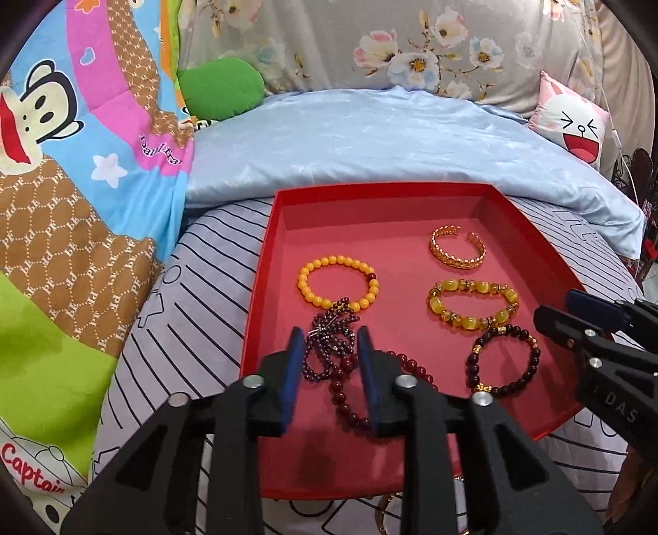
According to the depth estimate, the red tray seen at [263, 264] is 0.17 m from the camera.
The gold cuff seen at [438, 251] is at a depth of 0.22 m.
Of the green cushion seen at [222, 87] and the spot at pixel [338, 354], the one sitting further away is the green cushion seen at [222, 87].
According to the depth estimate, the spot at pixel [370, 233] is 0.25 m from the camera.
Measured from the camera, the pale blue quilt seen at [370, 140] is 0.38 m away.
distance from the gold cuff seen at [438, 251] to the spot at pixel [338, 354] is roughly 0.13 m
